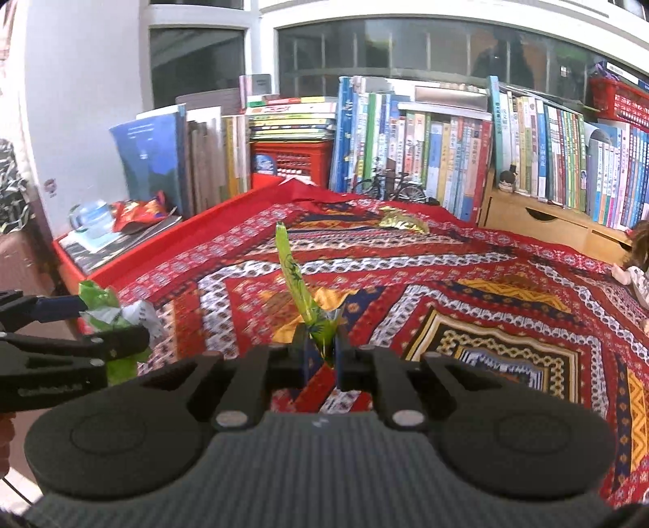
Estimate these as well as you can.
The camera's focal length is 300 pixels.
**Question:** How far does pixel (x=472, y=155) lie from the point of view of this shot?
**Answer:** It's 22.2in away.

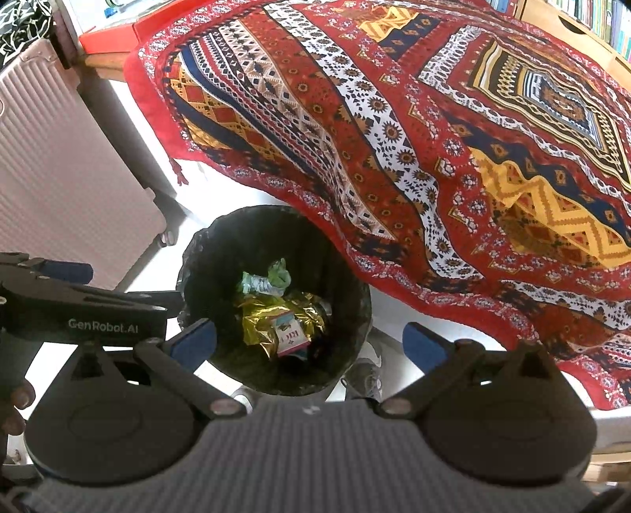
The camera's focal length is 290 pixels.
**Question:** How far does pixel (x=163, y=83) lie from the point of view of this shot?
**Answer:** It's 10.9in away.

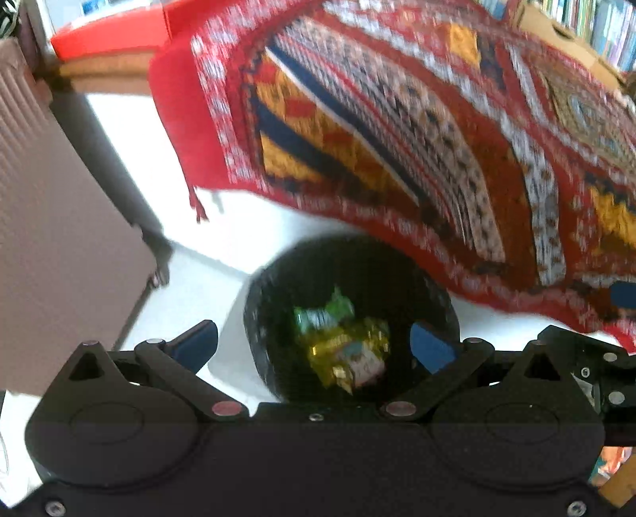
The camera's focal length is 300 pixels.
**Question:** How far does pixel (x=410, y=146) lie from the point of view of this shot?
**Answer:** It's 9.3in away.

